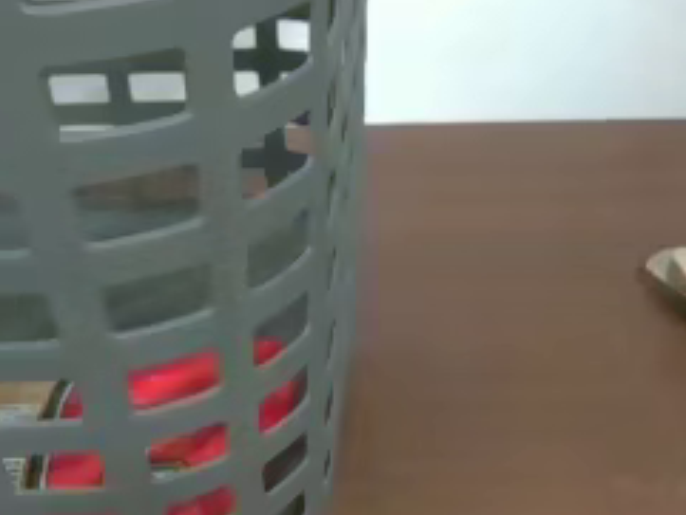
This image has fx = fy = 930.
Next: point (388, 507) or point (621, 89), which is closer to the camera?
Point (388, 507).
Find the depth of point (303, 325). [millimetres] A rough figure will do.
Point (303, 325) sits about 248 mm away.
How far is it from point (388, 507) over to point (291, 450)? [millimetres] A rough figure will do.
That's roughly 84 mm.
camera-to-point (510, 118) minus camera-to-point (291, 450)? [millimetres] A rough figure will do.
My estimate is 358 mm.
Is point (602, 391) less than 200 mm away from where the picture was taken? Answer yes or no.
No.
